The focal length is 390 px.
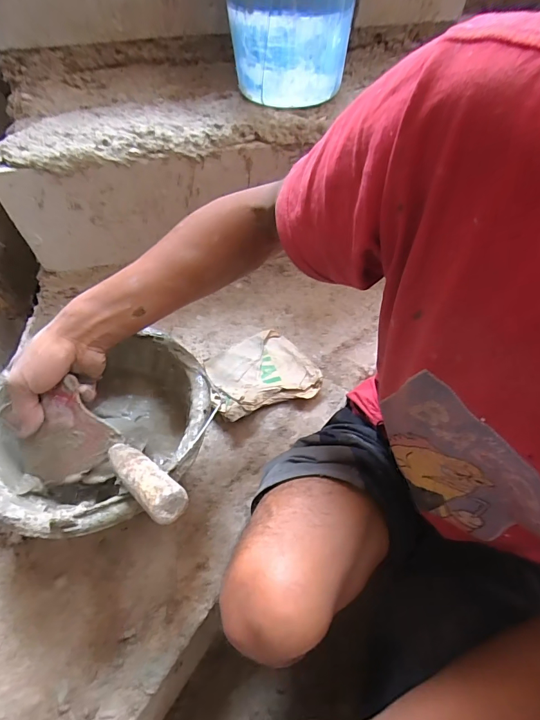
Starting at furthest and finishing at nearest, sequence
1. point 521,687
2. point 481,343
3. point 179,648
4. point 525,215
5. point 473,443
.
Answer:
point 179,648
point 521,687
point 473,443
point 481,343
point 525,215

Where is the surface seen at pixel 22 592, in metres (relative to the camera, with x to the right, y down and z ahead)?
(-0.296, 0.279, 0.485)

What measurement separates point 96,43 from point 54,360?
644 mm

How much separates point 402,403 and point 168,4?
2.623 ft

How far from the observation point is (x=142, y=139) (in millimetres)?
595

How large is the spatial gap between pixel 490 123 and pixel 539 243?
0.063 meters

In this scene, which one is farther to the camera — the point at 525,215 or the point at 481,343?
the point at 481,343

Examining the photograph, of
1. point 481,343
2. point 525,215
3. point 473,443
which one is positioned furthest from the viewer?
point 473,443

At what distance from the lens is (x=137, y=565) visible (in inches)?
19.99

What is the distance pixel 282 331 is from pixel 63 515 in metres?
0.453

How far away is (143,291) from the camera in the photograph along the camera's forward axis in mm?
425

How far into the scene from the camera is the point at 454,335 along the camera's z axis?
0.826ft

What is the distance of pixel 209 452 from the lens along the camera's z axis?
589 mm

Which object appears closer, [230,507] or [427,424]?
[427,424]

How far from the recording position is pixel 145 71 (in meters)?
0.746

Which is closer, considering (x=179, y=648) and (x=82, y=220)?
(x=179, y=648)

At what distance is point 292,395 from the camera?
0.631 meters

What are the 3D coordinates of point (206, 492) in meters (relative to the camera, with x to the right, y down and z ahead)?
(-0.089, 0.187, 0.560)

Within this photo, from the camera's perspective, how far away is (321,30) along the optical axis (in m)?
0.540

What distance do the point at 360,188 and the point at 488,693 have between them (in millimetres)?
450

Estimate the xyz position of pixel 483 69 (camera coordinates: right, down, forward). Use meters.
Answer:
(0.101, -0.137, 0.180)

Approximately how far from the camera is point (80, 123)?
24.03 inches

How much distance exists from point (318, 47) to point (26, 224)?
52.8cm
